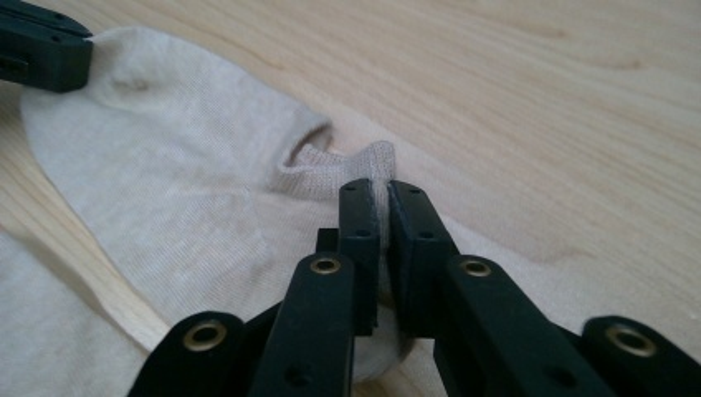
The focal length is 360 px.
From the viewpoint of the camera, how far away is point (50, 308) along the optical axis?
4.25 inches

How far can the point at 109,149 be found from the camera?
0.405ft

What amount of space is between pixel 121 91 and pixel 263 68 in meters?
0.058

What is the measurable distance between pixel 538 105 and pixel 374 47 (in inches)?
2.91

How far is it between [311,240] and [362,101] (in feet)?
0.234

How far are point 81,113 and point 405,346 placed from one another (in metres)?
0.144

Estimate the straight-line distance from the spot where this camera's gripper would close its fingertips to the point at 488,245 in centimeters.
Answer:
3.6

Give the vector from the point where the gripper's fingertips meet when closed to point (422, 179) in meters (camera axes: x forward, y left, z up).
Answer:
(0.015, -0.017, 0.013)

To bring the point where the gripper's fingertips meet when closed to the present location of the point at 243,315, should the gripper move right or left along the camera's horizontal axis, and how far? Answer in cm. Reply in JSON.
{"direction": "left", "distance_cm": 3.6}

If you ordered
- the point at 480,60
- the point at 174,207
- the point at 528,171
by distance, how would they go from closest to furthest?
the point at 174,207 → the point at 528,171 → the point at 480,60

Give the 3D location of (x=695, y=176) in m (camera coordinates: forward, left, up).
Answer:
(0.124, -0.119, 0.008)

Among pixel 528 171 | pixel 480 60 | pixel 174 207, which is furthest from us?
pixel 480 60

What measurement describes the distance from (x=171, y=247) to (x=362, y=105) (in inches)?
3.47

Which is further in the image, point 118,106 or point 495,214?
point 118,106

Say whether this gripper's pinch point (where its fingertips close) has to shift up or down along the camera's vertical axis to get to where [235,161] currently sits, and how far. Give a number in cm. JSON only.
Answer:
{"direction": "up", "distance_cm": 1.9}

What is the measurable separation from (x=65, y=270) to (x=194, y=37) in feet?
0.382

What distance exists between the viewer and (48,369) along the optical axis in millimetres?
99

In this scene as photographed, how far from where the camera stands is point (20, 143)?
5.53 inches

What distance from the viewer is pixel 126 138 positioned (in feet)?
0.415

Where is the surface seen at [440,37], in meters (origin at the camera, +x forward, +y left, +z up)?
(0.164, -0.042, 0.074)

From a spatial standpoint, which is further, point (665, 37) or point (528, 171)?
point (665, 37)

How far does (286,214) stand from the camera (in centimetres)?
10.4

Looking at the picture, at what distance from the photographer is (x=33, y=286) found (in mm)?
111

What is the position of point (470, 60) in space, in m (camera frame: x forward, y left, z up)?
(0.156, -0.052, 0.060)

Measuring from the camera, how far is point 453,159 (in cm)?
13.1

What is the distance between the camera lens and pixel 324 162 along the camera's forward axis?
0.115 m
